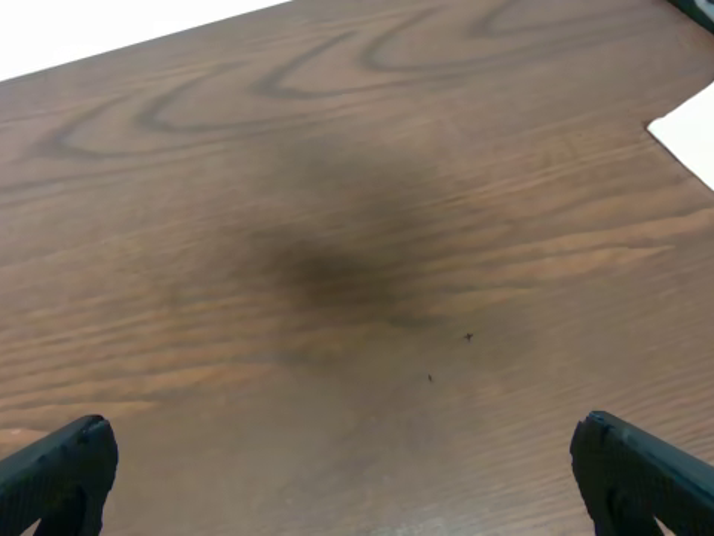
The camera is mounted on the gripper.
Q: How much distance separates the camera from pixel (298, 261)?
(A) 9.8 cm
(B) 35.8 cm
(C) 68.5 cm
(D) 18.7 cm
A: (B) 35.8 cm
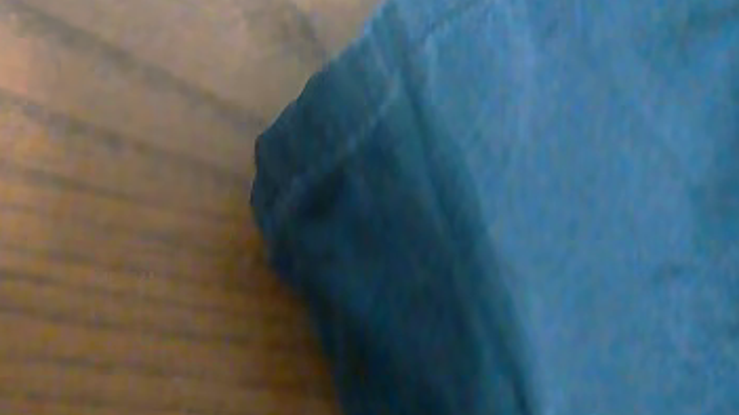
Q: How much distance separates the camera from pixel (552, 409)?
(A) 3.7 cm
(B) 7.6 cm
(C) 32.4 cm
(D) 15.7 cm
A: (D) 15.7 cm
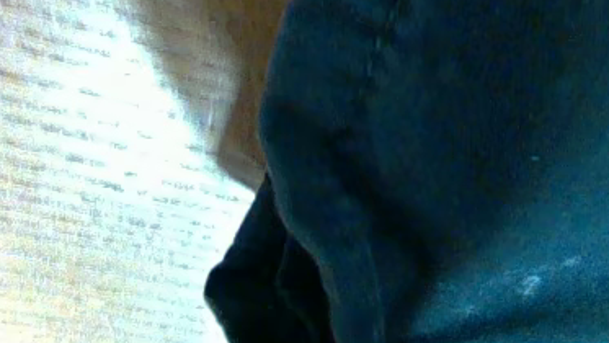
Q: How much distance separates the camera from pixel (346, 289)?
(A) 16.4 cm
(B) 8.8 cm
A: (B) 8.8 cm
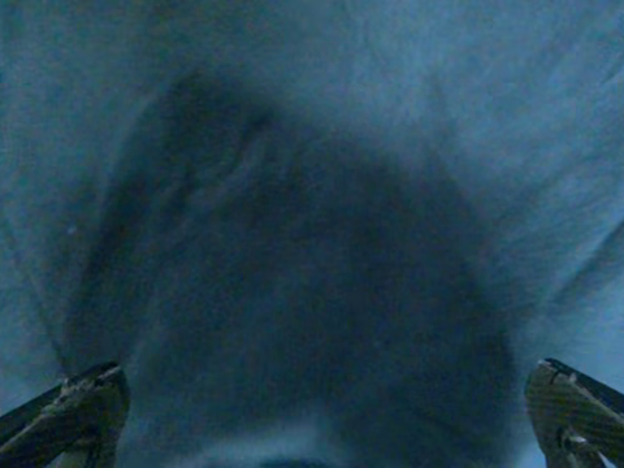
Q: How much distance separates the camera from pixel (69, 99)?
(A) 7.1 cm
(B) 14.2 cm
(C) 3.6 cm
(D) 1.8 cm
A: (B) 14.2 cm
